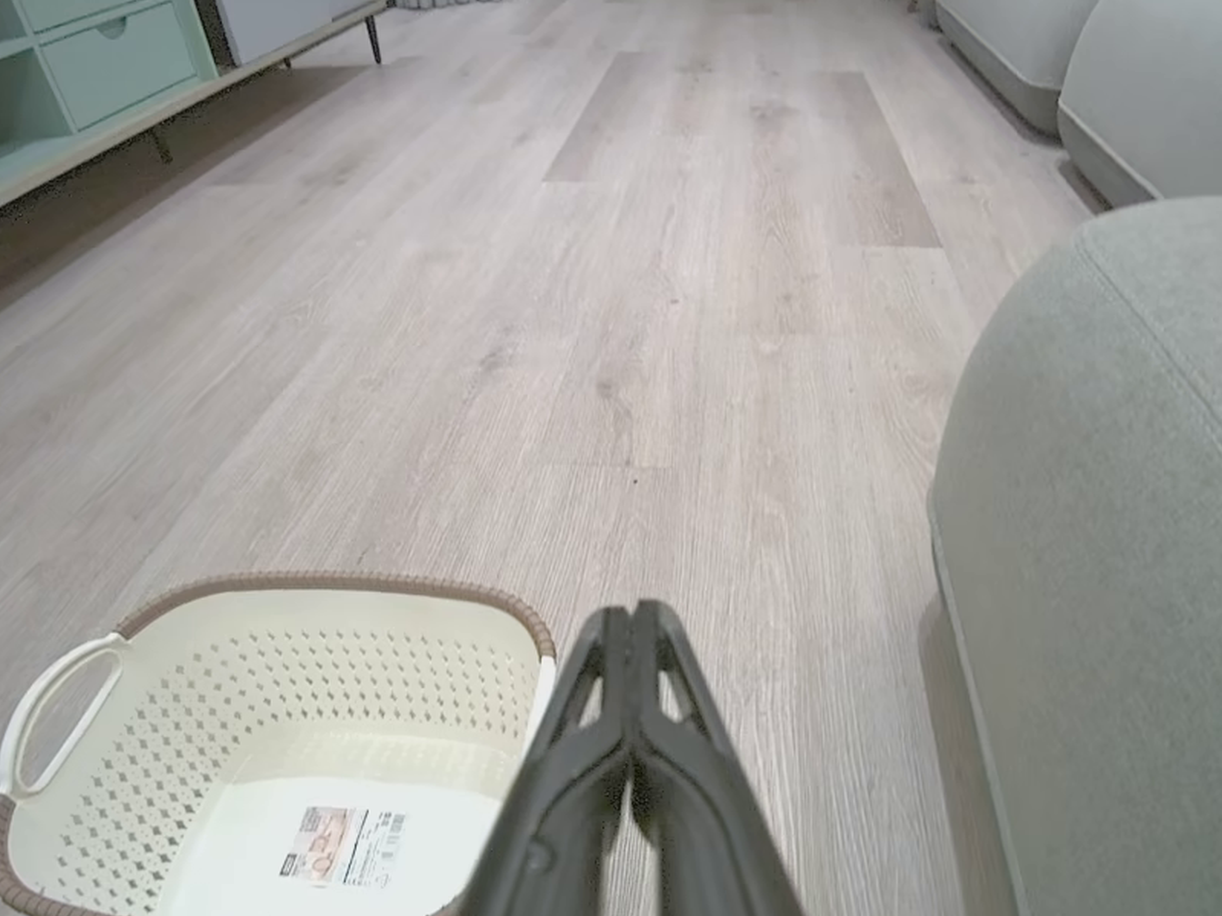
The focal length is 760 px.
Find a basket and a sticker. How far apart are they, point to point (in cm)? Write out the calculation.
Basket: at (248, 823), depth ≈ 54.6 cm
Sticker: at (343, 854), depth ≈ 52.6 cm
Offset in the image plane ≈ 7.7 cm
Depth offset = 54.6 - 52.6 = 2.0 cm
Total distance = √(offset in the image plane² + depth offset²) = √(7.7² + 2.0²) = 8.0 cm
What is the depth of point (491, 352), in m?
1.059
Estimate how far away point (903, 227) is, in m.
1.318
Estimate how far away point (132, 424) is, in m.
0.972
